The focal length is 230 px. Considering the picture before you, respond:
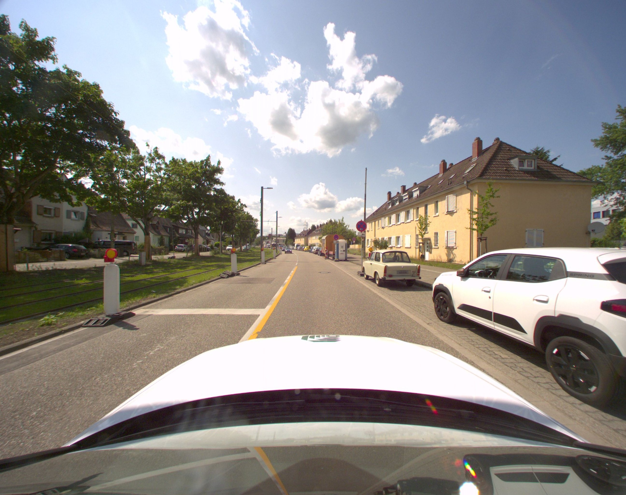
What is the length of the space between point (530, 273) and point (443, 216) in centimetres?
1986

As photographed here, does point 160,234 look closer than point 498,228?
No

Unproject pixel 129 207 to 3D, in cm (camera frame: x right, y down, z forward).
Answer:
(-1631, -325, 2028)

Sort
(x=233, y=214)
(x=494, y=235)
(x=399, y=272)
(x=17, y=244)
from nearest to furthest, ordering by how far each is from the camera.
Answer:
(x=399, y=272) → (x=494, y=235) → (x=17, y=244) → (x=233, y=214)

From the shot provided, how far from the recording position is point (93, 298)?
24.3ft

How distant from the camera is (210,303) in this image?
647cm

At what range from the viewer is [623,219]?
6777 millimetres

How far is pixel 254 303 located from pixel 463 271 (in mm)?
5037

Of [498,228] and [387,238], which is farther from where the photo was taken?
[387,238]

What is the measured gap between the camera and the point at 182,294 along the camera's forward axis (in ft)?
26.1

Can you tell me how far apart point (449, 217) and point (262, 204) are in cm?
1968

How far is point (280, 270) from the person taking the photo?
15.7 m

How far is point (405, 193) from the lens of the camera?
2989cm

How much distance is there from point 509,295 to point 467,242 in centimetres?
1705

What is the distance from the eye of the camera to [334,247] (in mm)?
29325

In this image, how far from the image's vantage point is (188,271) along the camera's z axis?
49.6 feet

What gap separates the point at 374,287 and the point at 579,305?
21.6 ft

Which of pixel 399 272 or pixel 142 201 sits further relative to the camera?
pixel 142 201

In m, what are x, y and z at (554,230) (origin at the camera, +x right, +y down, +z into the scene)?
(17.28, -1.10, 17.08)

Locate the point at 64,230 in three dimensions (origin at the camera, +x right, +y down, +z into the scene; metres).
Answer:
(-29.64, -1.77, 27.49)

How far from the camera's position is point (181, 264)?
20.6m

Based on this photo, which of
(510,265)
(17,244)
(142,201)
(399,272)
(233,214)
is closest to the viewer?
(510,265)

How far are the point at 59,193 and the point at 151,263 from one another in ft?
23.9
